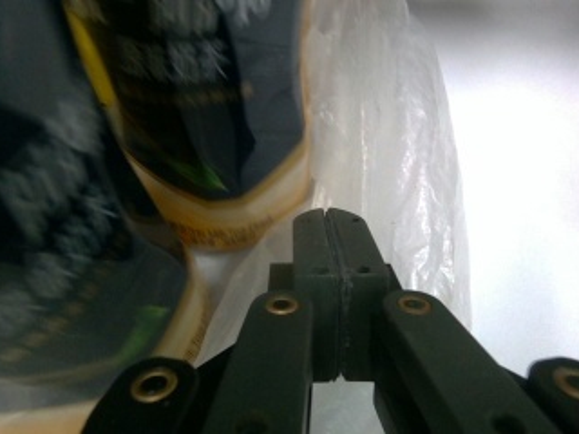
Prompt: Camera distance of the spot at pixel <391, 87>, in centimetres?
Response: 17.3

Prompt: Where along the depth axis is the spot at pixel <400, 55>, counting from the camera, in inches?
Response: 7.2

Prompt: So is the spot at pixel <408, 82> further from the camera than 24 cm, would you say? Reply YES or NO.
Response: NO

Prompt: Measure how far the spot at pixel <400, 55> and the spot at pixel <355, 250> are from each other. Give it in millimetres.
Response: 135

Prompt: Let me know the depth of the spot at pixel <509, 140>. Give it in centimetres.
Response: 15.9

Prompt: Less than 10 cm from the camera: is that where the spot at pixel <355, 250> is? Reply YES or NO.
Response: YES

